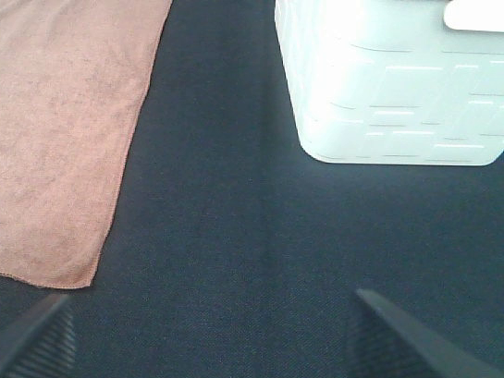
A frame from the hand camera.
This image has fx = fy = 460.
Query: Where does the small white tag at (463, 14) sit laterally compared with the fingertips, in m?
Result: I'd say 0.187 metres right.
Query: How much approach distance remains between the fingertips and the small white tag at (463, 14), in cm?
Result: 25.3 centimetres.
